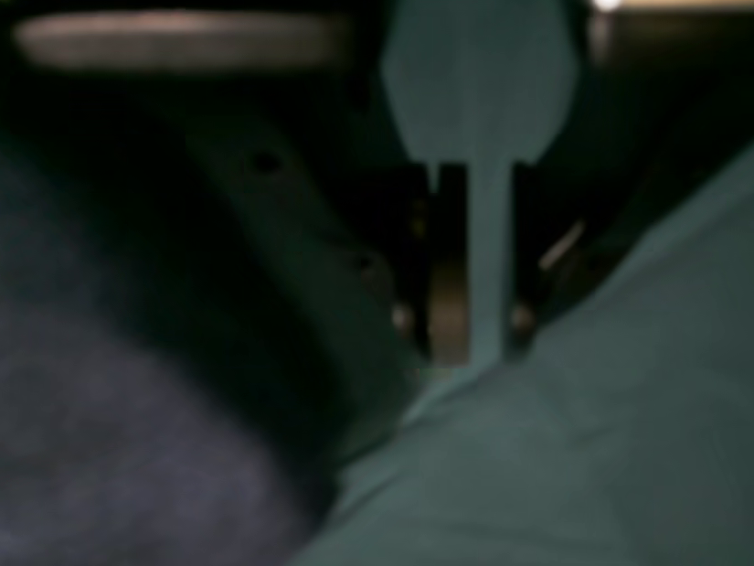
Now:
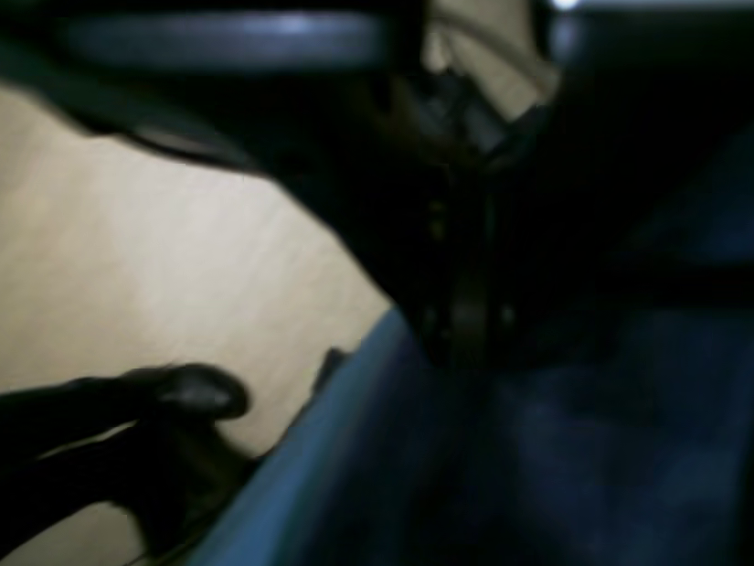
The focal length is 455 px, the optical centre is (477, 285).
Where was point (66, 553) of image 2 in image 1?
out of view
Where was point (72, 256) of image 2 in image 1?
out of view
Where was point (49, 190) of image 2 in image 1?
out of view
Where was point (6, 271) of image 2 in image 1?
out of view
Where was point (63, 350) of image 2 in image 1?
out of view
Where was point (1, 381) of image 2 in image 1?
out of view
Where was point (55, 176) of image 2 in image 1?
out of view
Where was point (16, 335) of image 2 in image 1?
out of view
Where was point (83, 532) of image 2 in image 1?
out of view
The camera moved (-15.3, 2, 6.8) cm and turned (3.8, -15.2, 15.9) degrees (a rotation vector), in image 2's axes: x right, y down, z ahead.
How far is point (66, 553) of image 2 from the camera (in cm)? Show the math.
Match in image 1: out of view, so can't triangulate
Depth ≈ 111.1 cm
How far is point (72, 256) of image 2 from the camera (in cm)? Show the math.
Match in image 1: out of view, so can't triangulate
Depth ≈ 117.2 cm
